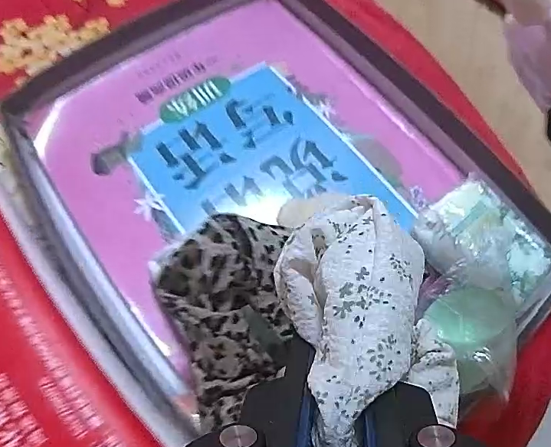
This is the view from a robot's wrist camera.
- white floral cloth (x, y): [363, 311]
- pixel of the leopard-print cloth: [221, 304]
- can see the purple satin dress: no
